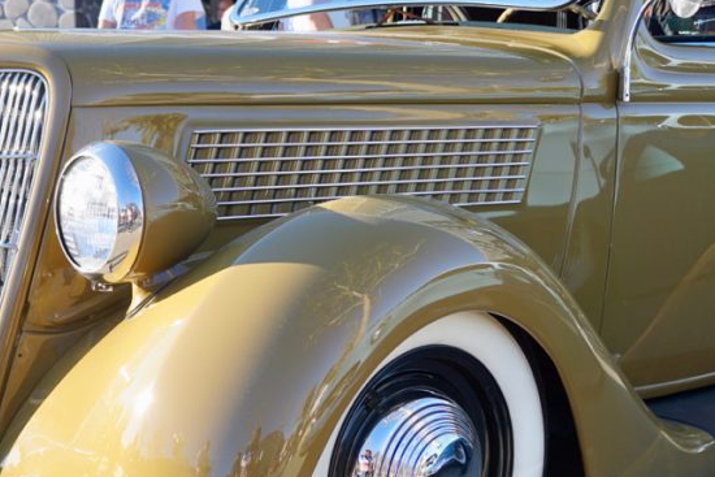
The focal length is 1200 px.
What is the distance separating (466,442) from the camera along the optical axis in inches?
92.6

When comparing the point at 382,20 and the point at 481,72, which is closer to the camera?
the point at 481,72

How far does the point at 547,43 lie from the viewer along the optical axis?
311cm

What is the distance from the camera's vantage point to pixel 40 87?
7.70 feet

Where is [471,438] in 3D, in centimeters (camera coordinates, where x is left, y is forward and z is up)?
(-23, 238, -40)

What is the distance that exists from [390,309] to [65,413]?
60 cm

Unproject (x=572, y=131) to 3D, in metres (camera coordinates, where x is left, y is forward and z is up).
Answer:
(-0.54, 3.00, 0.27)

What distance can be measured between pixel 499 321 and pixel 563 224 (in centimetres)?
65

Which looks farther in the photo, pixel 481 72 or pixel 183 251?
pixel 481 72

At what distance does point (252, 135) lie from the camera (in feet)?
8.23

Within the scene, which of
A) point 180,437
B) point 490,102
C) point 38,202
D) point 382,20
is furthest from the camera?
point 382,20

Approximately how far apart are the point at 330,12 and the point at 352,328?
178 centimetres

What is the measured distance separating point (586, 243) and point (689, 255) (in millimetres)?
409

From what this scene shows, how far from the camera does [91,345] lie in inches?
89.6

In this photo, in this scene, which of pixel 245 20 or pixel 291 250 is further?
pixel 245 20

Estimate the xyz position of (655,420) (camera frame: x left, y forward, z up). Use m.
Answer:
(-0.67, 2.70, -0.41)

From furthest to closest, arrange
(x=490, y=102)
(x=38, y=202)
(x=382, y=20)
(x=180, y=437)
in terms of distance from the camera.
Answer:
1. (x=382, y=20)
2. (x=490, y=102)
3. (x=38, y=202)
4. (x=180, y=437)

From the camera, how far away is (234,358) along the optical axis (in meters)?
1.99

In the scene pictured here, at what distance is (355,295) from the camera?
2.11 meters

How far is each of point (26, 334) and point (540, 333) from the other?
101 centimetres

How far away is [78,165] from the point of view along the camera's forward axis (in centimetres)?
215

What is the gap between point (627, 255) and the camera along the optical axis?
10.3 ft

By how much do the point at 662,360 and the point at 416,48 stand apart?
116 cm
